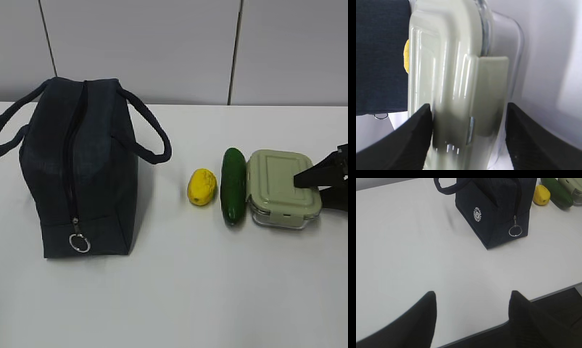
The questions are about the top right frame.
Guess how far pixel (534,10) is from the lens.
4.4 inches.
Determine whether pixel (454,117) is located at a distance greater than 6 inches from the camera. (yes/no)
No.
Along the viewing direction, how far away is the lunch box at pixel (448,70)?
3.6 inches.
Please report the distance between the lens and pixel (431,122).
4.3 inches.
